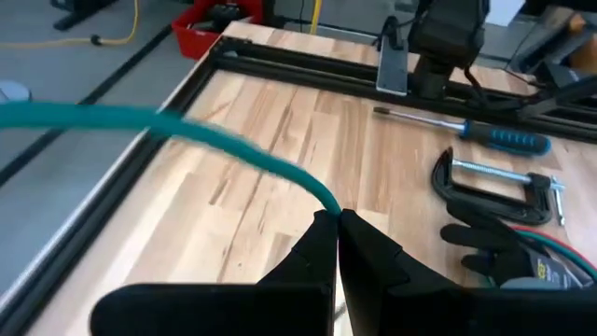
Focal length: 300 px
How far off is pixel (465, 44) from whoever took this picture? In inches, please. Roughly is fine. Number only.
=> 16
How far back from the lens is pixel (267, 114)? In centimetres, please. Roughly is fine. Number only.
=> 47
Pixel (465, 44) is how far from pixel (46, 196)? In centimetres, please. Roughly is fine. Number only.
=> 156
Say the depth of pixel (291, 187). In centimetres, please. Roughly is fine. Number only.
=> 39
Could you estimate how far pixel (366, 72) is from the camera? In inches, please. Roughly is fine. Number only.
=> 21
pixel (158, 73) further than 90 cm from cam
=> yes
